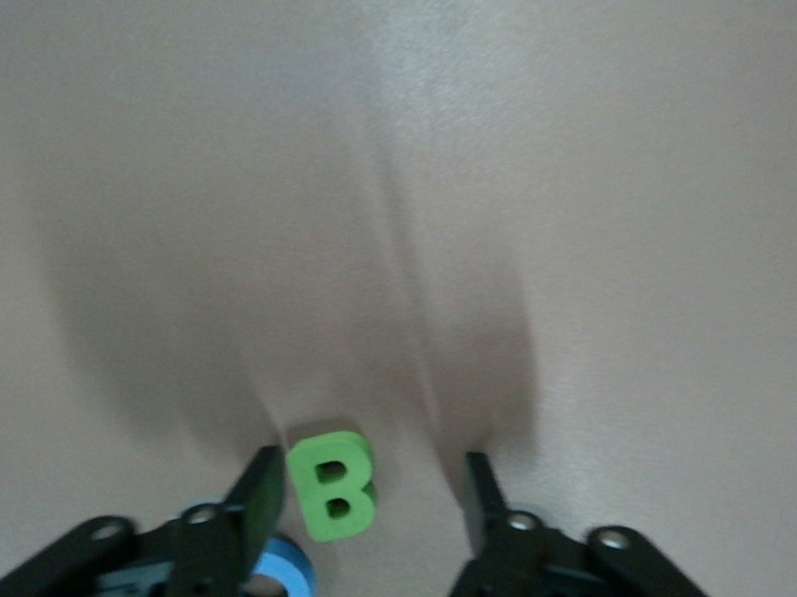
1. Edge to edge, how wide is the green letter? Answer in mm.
23 mm.
